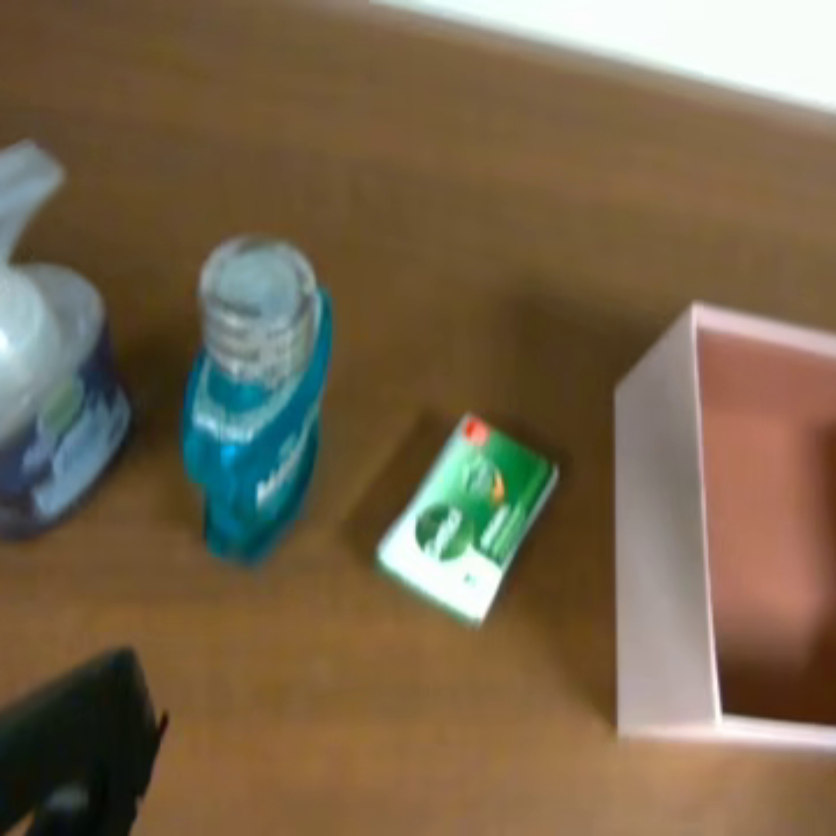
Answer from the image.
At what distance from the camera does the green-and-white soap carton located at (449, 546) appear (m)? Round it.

0.35 metres

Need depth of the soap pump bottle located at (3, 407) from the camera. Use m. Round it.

0.24 metres

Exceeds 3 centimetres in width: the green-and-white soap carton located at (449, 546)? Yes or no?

Yes

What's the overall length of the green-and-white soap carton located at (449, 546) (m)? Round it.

0.09 metres

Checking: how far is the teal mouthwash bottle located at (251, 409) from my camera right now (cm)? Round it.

23 centimetres

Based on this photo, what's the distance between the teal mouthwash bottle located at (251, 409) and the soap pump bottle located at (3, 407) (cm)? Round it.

8 centimetres

